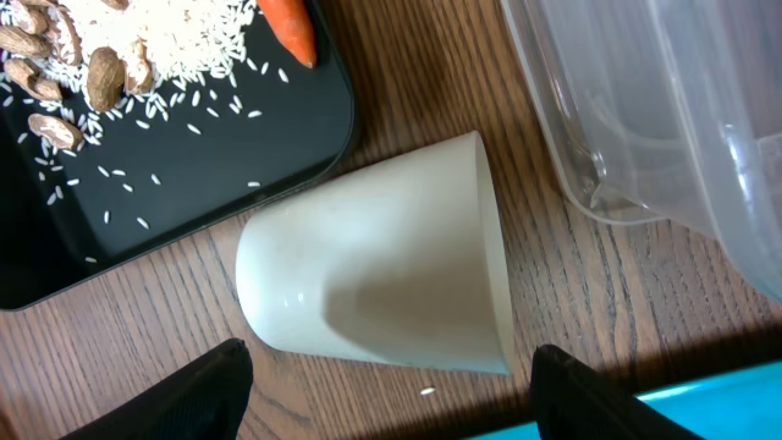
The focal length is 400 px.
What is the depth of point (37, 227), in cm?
19.8
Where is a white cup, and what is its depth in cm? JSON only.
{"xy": [373, 270], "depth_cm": 10.6}
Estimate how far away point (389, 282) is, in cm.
10.4
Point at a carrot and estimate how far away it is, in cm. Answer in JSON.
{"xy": [284, 25], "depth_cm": 15.3}
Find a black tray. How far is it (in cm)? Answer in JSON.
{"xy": [281, 148], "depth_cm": 17.6}
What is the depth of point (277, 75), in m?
0.170
